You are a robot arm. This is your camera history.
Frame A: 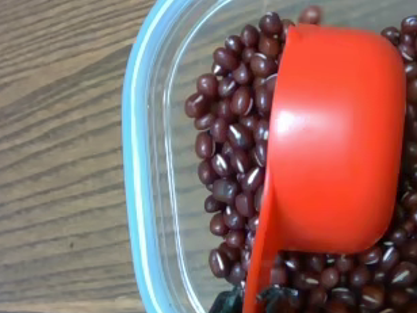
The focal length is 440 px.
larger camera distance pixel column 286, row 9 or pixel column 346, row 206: Pixel column 286, row 9
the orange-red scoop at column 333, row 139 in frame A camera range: 93 millimeters
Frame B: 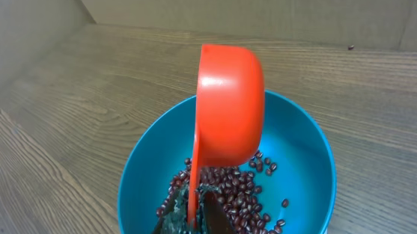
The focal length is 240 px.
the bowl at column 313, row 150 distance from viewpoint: 191 millimeters
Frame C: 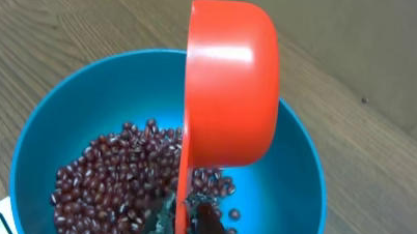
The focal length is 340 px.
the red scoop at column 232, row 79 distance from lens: 99 millimeters
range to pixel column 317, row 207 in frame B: 182 millimeters
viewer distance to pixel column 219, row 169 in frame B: 249 millimeters
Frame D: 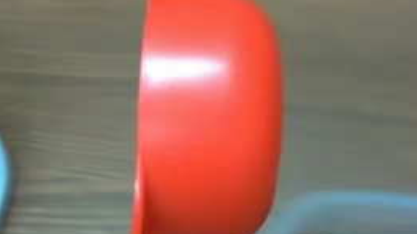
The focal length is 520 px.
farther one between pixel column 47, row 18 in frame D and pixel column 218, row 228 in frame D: Pixel column 47, row 18 in frame D
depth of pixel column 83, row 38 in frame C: 369 millimeters
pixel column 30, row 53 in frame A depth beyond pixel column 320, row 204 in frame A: 158 millimeters
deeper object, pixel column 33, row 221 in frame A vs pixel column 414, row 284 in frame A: Pixel column 33, row 221 in frame A
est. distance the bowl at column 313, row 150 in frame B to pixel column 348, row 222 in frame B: 93 millimeters
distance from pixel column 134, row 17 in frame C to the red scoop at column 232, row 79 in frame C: 349 millimeters
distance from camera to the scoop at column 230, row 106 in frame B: 99 millimeters
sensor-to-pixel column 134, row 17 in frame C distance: 413 millimeters
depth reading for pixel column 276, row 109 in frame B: 220 millimeters
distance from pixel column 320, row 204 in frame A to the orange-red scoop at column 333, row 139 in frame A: 15 millimeters
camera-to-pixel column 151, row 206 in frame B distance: 225 millimeters
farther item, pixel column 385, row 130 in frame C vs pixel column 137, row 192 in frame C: Pixel column 385, row 130 in frame C
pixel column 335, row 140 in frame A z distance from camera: 93 millimeters
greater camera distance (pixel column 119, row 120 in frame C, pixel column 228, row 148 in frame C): Pixel column 119, row 120 in frame C
